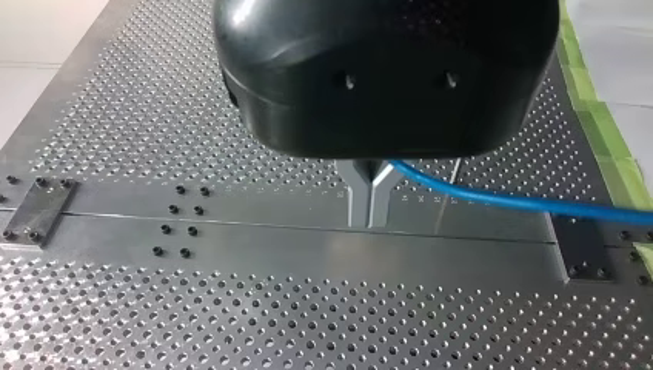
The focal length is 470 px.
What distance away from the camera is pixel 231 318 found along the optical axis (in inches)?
18.56

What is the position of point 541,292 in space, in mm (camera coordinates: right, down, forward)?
(221, 98, 495)

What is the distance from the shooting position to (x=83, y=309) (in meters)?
0.476

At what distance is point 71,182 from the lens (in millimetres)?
581

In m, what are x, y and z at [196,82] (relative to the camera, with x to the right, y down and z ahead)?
(-0.207, -0.179, 0.717)

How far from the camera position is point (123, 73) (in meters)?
0.730

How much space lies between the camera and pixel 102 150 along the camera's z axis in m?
0.622

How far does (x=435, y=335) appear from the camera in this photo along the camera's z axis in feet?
1.522

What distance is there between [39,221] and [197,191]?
0.585 ft

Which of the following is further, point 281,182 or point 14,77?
point 14,77

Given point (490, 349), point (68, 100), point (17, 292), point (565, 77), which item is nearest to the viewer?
point (490, 349)

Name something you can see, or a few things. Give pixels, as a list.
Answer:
- cable (499, 199)

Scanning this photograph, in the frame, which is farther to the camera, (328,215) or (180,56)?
(180,56)

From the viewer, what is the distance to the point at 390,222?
551 millimetres

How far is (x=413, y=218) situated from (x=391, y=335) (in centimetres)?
15.1

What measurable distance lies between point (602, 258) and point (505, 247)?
0.340 ft

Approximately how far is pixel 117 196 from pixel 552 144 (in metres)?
0.569

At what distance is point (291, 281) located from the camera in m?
0.499
